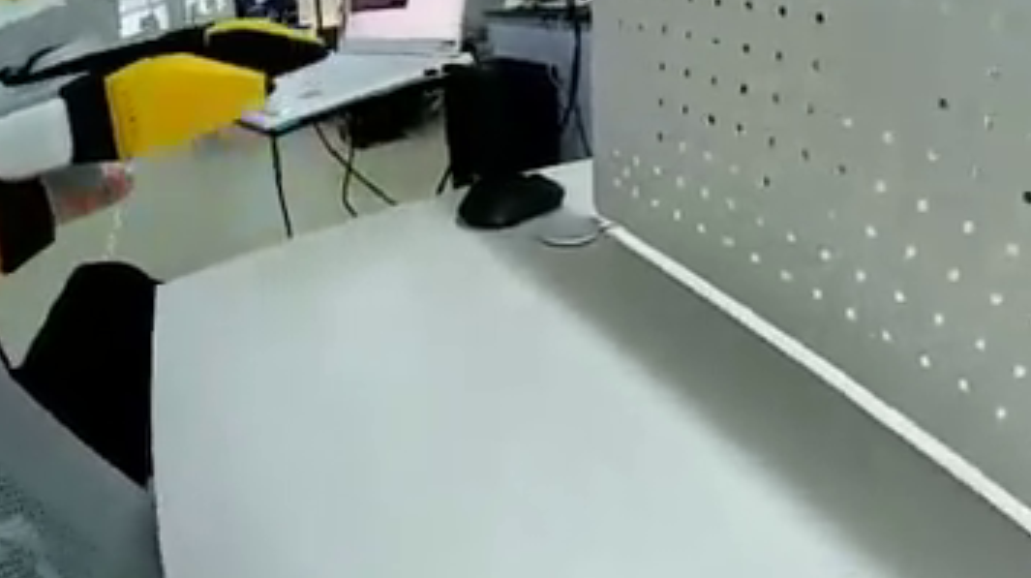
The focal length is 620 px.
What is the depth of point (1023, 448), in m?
0.25
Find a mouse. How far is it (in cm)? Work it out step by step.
Position in the image: (498, 201)
Opposite edges: (459, 207), (560, 196)
Apparent size = √((560 - 459)² + (207 - 196)²) = 102 px
True size ≈ 9.3 cm
Depth = focal length · true size / apparent size = 620 · 9.3 / 102 = 56.5 cm
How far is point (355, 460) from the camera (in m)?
0.30
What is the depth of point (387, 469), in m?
0.30
